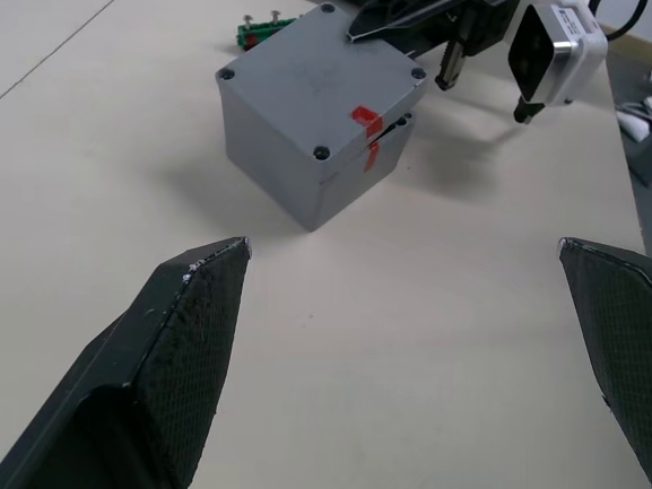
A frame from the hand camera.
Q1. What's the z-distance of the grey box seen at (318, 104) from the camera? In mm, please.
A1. Roughly 205 millimetres from the viewpoint.

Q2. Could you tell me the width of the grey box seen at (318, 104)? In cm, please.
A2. Best guess: 10 centimetres.

